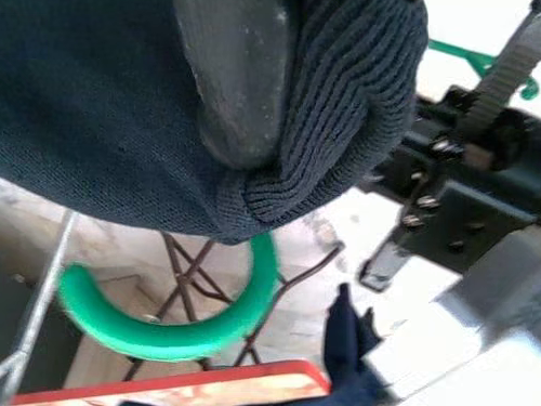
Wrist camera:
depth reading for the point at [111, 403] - 729 mm
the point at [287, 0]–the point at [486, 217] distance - 114 mm
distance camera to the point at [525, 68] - 147 mm
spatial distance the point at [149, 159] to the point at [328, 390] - 656 mm
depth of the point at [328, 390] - 674 mm
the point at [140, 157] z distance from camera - 102 mm
